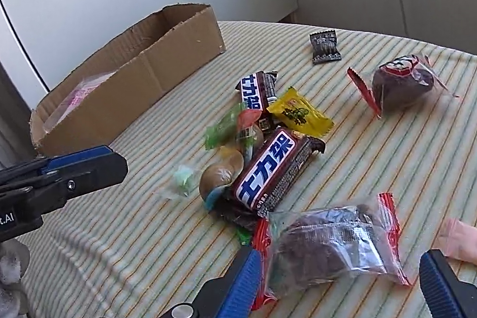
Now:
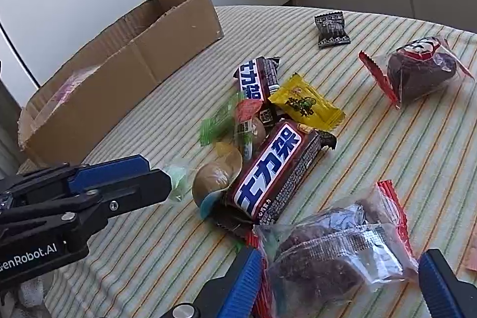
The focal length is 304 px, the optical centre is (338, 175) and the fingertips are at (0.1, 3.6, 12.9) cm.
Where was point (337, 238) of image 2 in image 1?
[331, 228]
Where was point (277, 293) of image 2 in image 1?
[271, 267]
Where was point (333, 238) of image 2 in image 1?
[327, 227]
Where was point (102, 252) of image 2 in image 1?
[113, 241]
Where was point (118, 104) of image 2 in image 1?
[127, 110]
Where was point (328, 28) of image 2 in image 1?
[321, 46]
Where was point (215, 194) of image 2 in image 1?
[219, 189]
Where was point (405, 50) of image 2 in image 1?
[387, 67]
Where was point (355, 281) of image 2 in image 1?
[338, 268]
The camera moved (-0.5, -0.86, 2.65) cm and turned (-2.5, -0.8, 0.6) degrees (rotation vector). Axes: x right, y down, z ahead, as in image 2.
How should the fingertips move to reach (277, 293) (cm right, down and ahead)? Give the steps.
Match in image 1: (271, 267)
Lens distortion: small
Without the rotation = (271, 267) rotated by (2.5, 0.8, -0.6) degrees = (277, 253)
Disparity in y = 253 - 293 = -40 px
Pixels from centre = 253 - 175 = 78 px
Depth = (focal length × move down - pixels from centre × move ahead) / disparity = (304 × (-0.86) - 78 × 2.65) / (-40) = (-261.44 - 206.7) / (-40) = -468.14 / (-40) = 11.7 cm
Right of the camera ≈ -2.5 cm
Down from the camera ≈ 4.9 cm
From the fingertips = (right, down, depth) - fingertips = (-2.5, 4.9, 11.7) - (0.1, 3.6, 12.9) = (-2.6, 1.3, -1.2) cm
If I closed now, would that point be between the fingertips? maybe
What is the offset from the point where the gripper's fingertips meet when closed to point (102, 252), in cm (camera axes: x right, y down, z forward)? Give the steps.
Match in image 1: (113, 241)
Lens distortion: too large to triangulate
Estimated depth ≈ 15.6 cm
Right of the camera ≈ -16.1 cm
Down from the camera ≈ 5.3 cm
From the fingertips = (right, down, depth) - fingertips = (-16.1, 5.3, 15.6) - (0.1, 3.6, 12.9) = (-16.2, 1.7, 2.7) cm
If I closed now, would that point be between the fingertips? no
